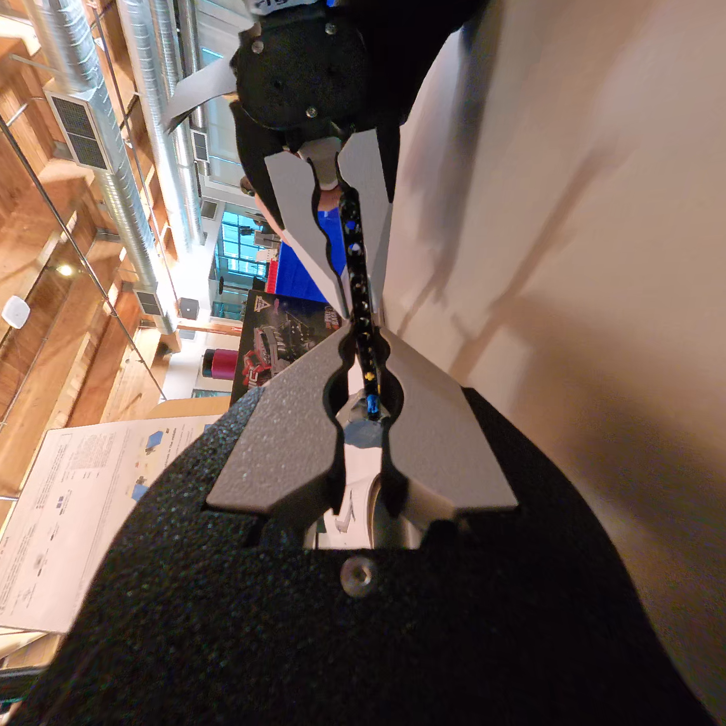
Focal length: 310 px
<question>Is the surface at (134, 21) located more distant from the camera compared to the surface at (423, 71)?</question>
<answer>yes</answer>
<question>Is the surface at (577, 2) nearer to the camera than the surface at (10, 603), or the other way round?</question>
<answer>the surface at (577, 2)</answer>
<question>How far is the surface at (577, 2) located from the surface at (554, 204) in centimetres?</question>
<answer>8.5 cm</answer>
<question>If you stretched a string from the surface at (134, 21) straight to the surface at (700, 304), how long would it be in centimetres?</question>
<answer>634.7 cm</answer>
<question>quick q: the surface at (554, 204) under 23 cm from the cam?</question>
<answer>yes</answer>
<question>How far back from the lens is the surface at (700, 304) in centimetres?</question>
<answer>8.2 cm</answer>
